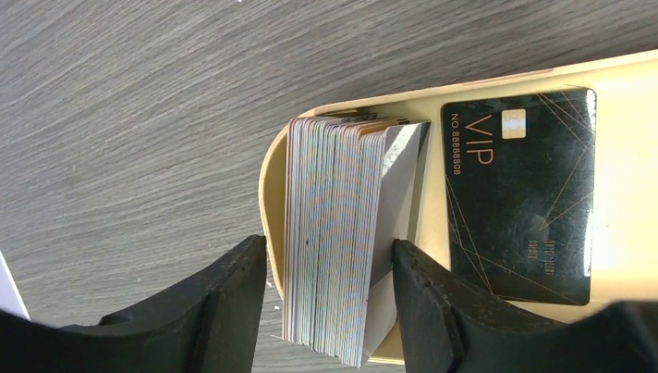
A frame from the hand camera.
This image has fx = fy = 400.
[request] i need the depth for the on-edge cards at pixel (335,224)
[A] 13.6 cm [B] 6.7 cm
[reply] A
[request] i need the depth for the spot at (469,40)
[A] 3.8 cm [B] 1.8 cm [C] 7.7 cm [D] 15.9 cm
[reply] D
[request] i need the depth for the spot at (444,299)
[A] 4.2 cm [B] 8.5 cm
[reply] B
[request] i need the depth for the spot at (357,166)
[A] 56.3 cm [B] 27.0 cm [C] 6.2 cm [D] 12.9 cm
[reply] D
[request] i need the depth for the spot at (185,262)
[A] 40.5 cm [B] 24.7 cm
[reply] B
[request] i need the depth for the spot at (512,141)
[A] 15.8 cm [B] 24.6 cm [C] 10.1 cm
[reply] A
